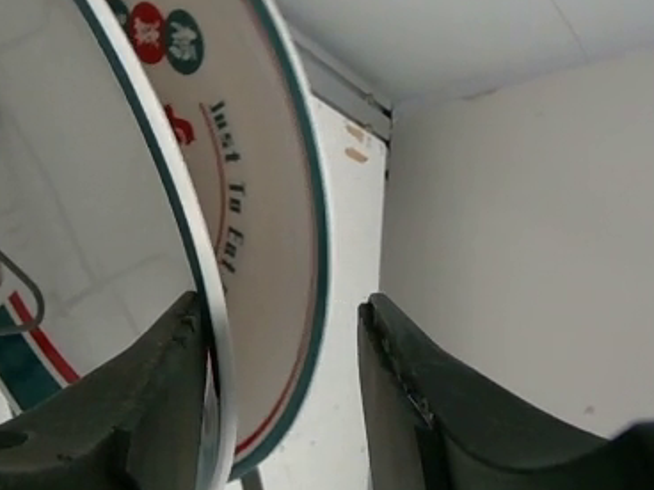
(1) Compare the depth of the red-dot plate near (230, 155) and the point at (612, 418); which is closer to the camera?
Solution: red-dot plate near (230, 155)
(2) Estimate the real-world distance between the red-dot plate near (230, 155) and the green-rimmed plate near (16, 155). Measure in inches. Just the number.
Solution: 2.7
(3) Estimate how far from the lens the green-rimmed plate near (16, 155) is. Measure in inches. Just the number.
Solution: 7.7
